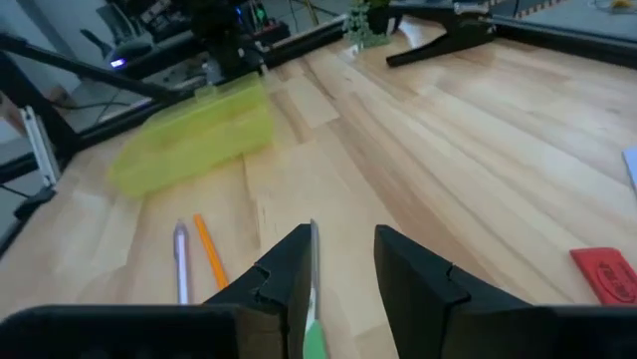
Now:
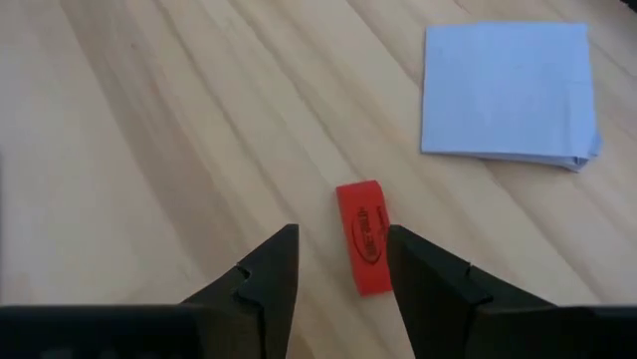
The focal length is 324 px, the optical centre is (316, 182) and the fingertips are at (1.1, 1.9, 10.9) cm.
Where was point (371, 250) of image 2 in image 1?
[624, 293]
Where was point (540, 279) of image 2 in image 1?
out of view
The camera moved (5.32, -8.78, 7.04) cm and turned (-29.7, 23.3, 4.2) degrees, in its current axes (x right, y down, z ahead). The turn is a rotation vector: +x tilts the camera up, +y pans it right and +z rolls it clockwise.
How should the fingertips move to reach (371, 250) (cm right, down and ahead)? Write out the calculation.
In image 1: (624, 293)
Lens distortion: small
With the camera's turn undone = (624, 293) rotated by (29.7, -23.3, -4.2) degrees = (432, 100)
Parallax in y = 100 - 250 = -150 px
Pixels from centre = 100 - 182 = -82 px
Depth = (focal length · move down - pixels from centre · move ahead) / parallax = (324 · (-8.78) - (-82) · 7.04) / (-150) = (-2844.72 - (-577.28)) / (-150) = -2267.44 / (-150) = 15.1 cm
Right of the camera = (x - centre x) · depth / focal length = (371 - 316) · 15.1 / 324 = 2.6 cm
Down from the camera = (y - centre y) · depth / focal length = (250 - 182) · 15.1 / 324 = 3.2 cm
From the fingertips = (right, down, depth) - fingertips = (2.6, 3.2, 15.1) - (1.1, 1.9, 10.9) = (1.5, 1.3, 4.2) cm
Between the fingers? no
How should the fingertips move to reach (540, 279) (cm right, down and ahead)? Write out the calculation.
In image 1: out of view, so can't triangulate
Estimated depth ≈ 15.2 cm
Right of the camera ≈ 10.7 cm
Down from the camera ≈ 4.6 cm
From the fingertips = (right, down, depth) - fingertips = (10.7, 4.6, 15.2) - (1.1, 1.9, 10.9) = (9.6, 2.7, 4.3) cm
Between the fingers? no
